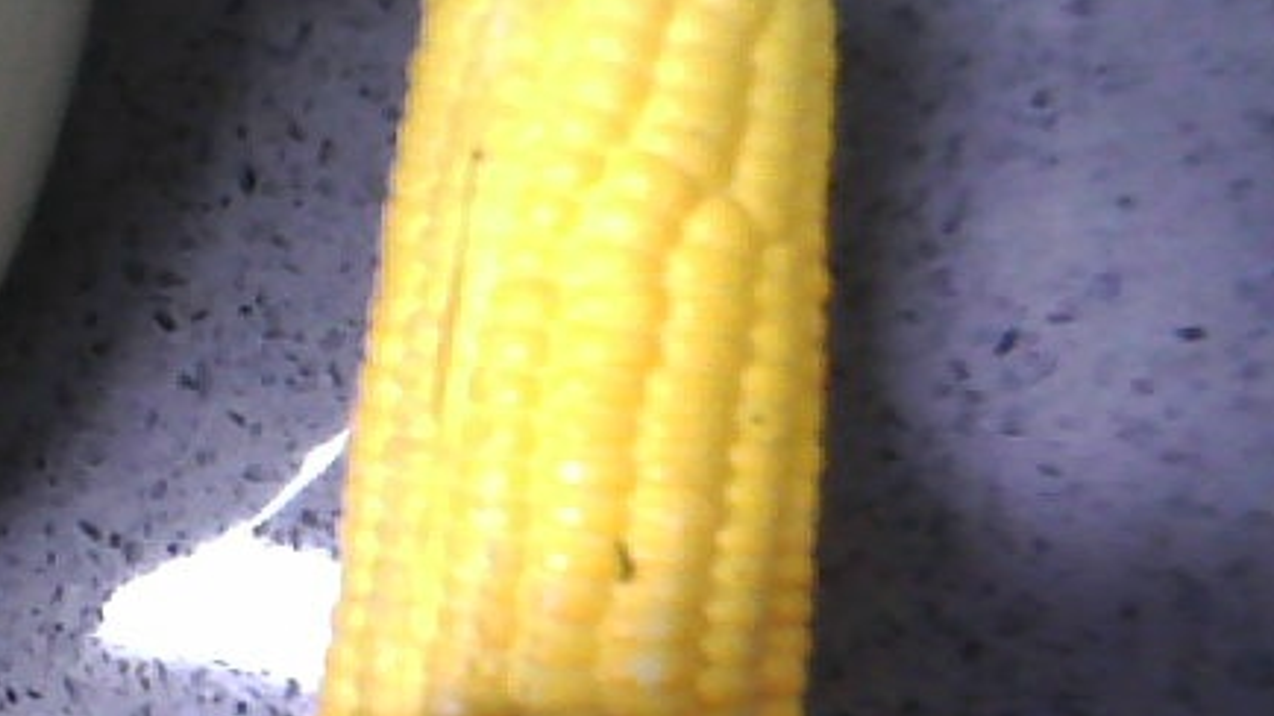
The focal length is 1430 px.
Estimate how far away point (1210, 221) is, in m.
0.159
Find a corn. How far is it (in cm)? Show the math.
Pixel: (568, 670)
Edge pixels: (347, 491), (813, 530)
Size in the image = √((813 − 347)² + (530 − 491)²) = 468 px
True size ≈ 4.4 cm
Depth = focal length × true size ÷ size in the image = 1430 × 4.4 ÷ 468 = 13.4 cm
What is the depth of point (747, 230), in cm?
12.7
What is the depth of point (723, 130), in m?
0.125
